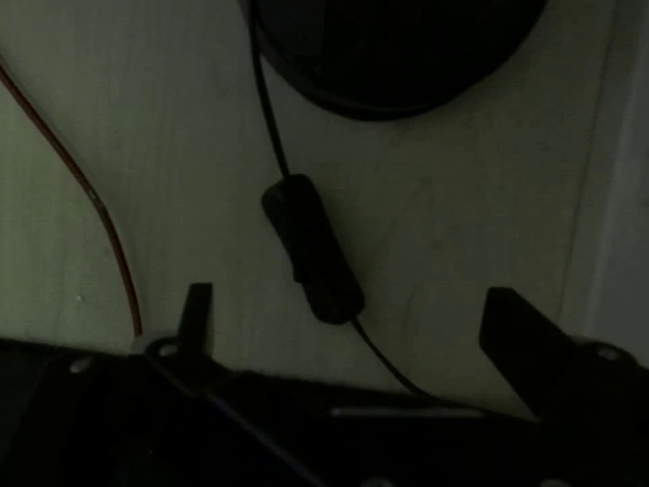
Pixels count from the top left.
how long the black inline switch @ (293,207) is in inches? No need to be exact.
2
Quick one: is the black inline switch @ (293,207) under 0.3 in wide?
No
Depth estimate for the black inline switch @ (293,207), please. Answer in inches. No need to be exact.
7
